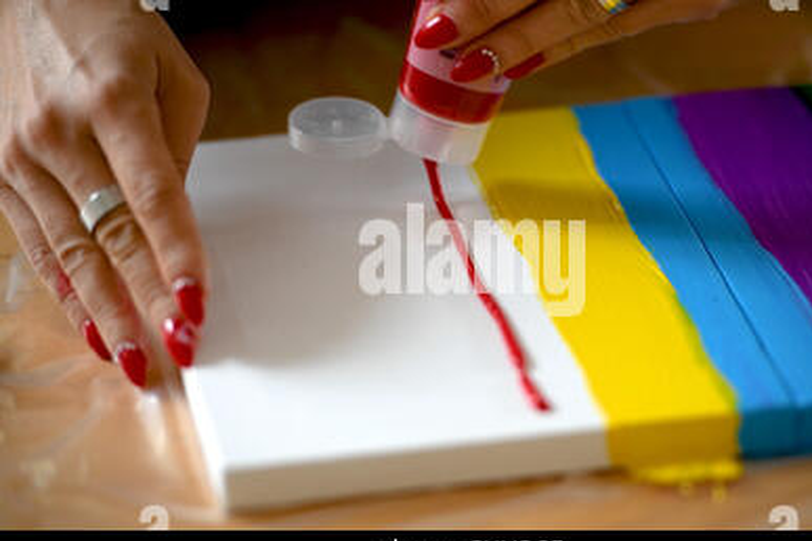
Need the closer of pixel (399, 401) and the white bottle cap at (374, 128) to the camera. pixel (399, 401)
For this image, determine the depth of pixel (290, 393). ~53.0 centimetres
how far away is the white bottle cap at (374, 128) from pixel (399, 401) ~14.7 centimetres
